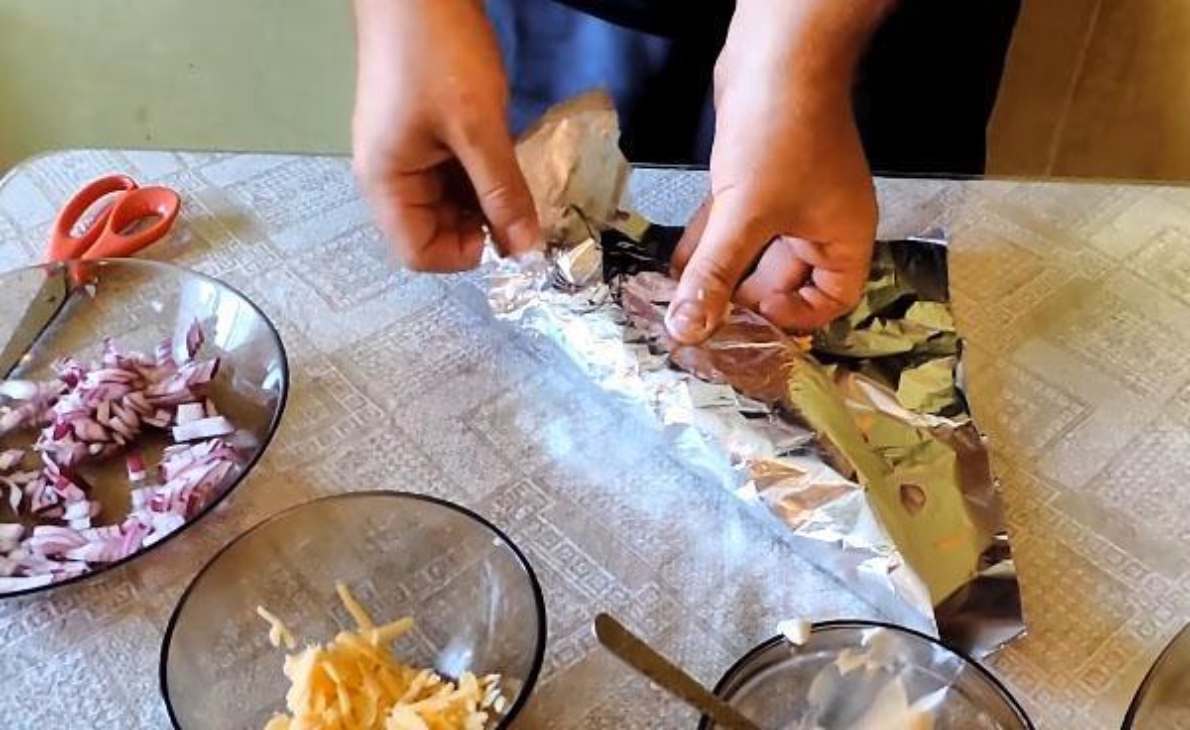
(1) In terms of distance from the camera, does the crumpled foil exceed the red scissor handle at pixel [114, 221]?
Solution: no
(2) I'd like to know the distance between the red scissor handle at pixel [114, 221] and the crumpled foil at pixel [782, 395].
Solution: about 407 millimeters
(3) Would you say pixel [935, 252] or pixel [1056, 26] is farther from the camera?
Solution: pixel [1056, 26]
(4) Compute the depth of pixel [233, 284] in camera coordinates.
Solution: about 1171 millimeters
(5) How far does pixel [508, 340] sit from pixel [233, 284]?
Solution: about 162 millimeters
